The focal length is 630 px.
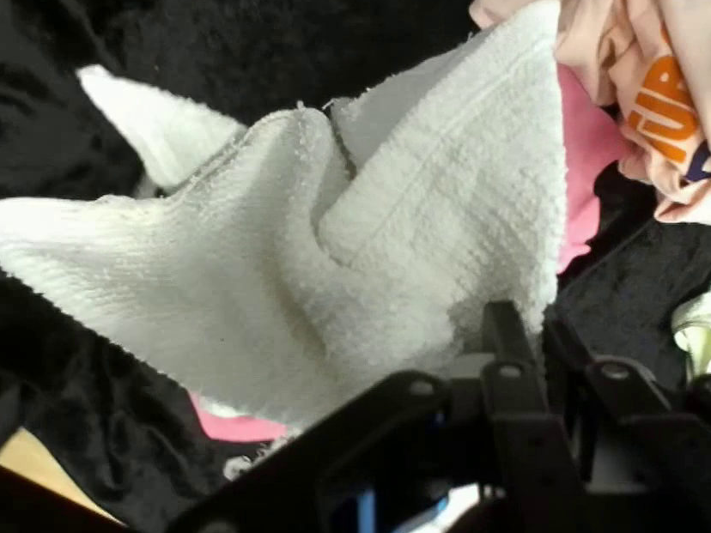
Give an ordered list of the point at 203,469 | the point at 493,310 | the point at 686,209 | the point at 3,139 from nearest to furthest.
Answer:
the point at 493,310, the point at 3,139, the point at 686,209, the point at 203,469

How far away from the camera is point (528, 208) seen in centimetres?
15.8

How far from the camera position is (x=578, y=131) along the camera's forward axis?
398mm

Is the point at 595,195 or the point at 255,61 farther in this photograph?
the point at 595,195

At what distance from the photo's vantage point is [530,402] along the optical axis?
113 millimetres

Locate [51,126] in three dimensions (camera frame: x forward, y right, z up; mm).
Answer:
(334, -152, 71)

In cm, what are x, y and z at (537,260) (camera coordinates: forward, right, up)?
(15.6, 4.6, 0.2)

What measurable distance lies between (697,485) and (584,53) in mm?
327

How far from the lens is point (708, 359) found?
0.47 m

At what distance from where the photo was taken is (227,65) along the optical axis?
34.7cm

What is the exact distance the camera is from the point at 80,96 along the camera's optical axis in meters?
0.33

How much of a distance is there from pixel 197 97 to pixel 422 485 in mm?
282

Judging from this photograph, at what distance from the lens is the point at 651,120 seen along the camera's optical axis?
35.2 centimetres

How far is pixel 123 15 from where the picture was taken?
32.7cm

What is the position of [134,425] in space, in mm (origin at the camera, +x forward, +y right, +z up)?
(397, -133, -96)

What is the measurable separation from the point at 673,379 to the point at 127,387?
421 millimetres

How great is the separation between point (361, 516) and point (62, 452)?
0.34 metres

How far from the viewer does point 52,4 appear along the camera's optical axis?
31.7cm

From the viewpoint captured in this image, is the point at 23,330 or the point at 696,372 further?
the point at 696,372

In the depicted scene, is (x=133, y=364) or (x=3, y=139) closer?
(x=3, y=139)

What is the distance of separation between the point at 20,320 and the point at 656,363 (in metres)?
0.45

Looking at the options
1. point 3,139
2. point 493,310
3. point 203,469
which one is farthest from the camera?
point 203,469

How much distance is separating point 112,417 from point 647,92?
1.207ft
